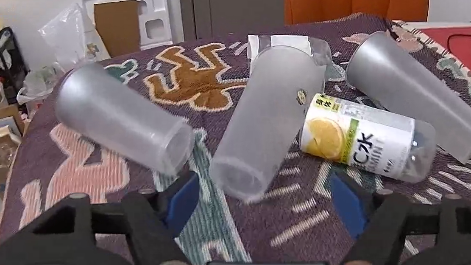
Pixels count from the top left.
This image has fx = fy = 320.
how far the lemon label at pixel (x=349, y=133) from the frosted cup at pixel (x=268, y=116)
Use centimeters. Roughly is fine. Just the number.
8
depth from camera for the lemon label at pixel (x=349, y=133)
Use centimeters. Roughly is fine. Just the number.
28
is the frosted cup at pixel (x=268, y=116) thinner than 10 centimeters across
yes
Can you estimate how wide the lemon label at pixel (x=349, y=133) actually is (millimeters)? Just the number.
59
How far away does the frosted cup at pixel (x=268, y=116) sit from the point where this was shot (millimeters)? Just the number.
296
